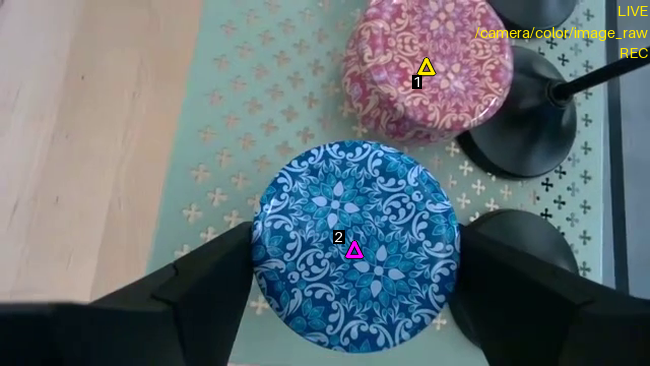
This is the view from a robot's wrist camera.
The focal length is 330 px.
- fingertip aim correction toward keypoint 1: 3 centimetres to the right, 5 centimetres up
